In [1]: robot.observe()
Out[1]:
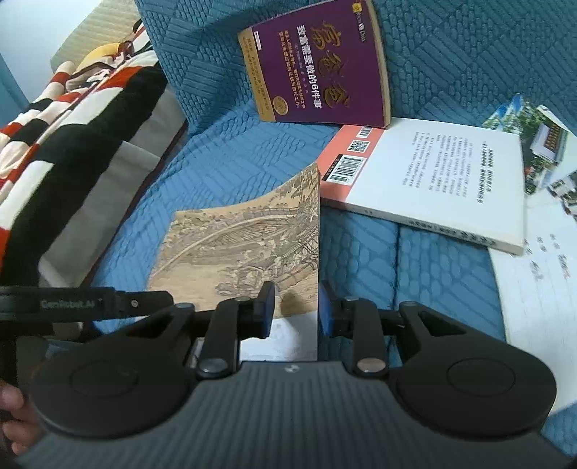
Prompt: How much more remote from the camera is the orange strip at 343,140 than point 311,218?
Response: 8.4 cm.

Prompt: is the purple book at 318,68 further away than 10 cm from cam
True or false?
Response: True.

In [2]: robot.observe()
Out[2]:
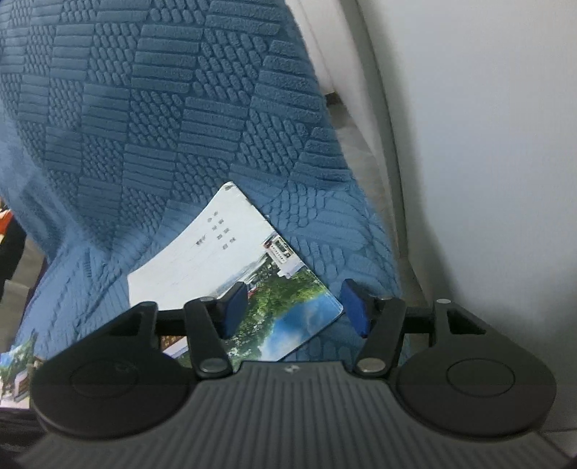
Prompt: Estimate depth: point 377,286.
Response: 16.1 cm.

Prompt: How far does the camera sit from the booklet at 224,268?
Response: 21.7 cm.

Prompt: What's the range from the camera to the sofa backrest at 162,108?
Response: 20.6 cm.

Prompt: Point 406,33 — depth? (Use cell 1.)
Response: 20.6 cm.

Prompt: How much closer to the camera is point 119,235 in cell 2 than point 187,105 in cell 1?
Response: 10.3 cm.

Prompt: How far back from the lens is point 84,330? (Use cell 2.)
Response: 25.2 cm.

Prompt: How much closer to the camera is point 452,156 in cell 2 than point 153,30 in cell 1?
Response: 12.9 cm.

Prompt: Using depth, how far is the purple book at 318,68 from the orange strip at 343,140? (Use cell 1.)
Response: 9.9 cm.

